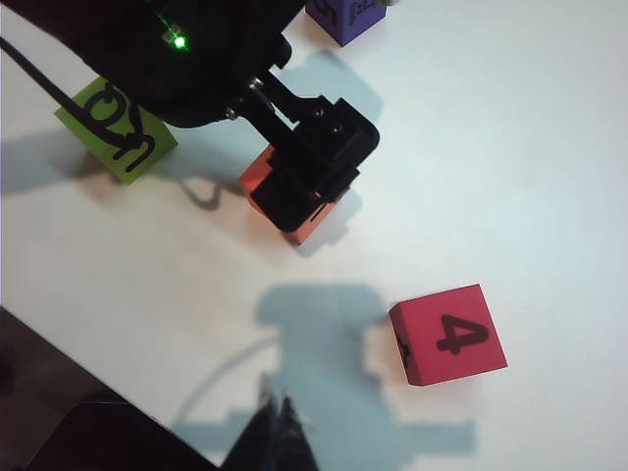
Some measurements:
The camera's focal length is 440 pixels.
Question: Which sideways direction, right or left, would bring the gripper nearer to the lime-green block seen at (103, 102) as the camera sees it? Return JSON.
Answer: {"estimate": "left"}

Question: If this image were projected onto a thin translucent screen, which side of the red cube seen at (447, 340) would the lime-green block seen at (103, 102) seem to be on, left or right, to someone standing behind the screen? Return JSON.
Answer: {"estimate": "right"}

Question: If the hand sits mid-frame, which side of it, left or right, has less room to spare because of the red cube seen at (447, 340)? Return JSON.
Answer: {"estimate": "right"}

